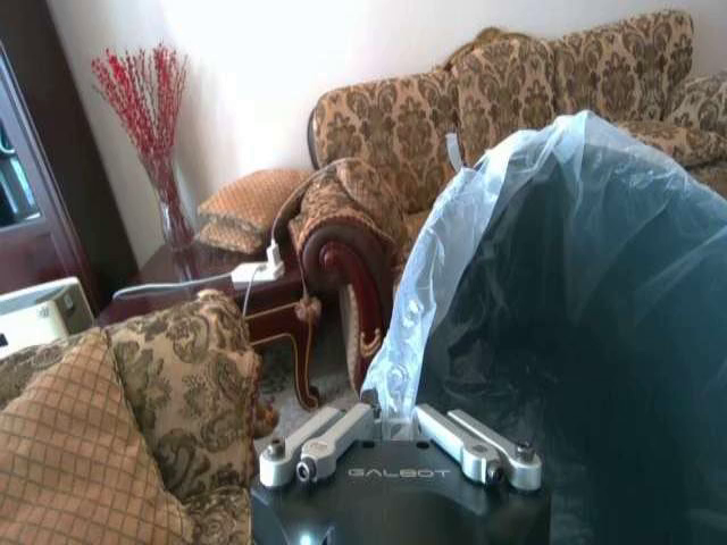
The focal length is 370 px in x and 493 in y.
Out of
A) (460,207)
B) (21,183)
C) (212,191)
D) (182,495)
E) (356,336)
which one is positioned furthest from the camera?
(212,191)

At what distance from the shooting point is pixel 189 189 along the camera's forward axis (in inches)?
81.24

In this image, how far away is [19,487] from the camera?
0.649m

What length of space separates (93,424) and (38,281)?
1398mm

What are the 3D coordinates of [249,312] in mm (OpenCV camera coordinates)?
(-458, 106, 1411)

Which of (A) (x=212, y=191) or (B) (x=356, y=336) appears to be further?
(A) (x=212, y=191)

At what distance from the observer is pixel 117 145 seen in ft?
6.421

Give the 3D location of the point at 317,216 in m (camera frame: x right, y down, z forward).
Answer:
(-0.188, -0.164, 1.353)

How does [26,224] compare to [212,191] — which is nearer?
[26,224]

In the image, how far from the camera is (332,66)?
1999mm

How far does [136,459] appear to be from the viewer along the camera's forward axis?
71.3 cm

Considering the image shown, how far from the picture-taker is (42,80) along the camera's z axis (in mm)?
1626

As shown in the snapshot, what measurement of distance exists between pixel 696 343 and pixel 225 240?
1682 mm

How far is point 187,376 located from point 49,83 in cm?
158.3

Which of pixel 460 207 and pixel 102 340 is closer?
pixel 460 207

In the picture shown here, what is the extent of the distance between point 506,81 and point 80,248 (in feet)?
7.030

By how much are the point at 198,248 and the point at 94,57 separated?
2.907 ft

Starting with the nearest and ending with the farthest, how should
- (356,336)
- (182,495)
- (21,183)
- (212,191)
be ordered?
(182,495), (356,336), (21,183), (212,191)

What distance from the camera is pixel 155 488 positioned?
27.48 inches

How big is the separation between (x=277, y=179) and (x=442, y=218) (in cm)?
168.1

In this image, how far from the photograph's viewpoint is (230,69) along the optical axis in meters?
1.933

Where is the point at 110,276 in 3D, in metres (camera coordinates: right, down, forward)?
(-1.333, 0.003, 1.886)

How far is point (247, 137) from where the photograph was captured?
203.0 centimetres
